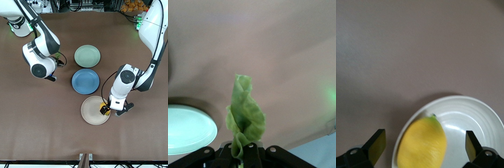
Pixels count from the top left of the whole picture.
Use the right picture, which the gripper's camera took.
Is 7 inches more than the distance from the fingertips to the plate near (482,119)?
yes

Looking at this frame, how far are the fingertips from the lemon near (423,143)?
about 8 millimetres

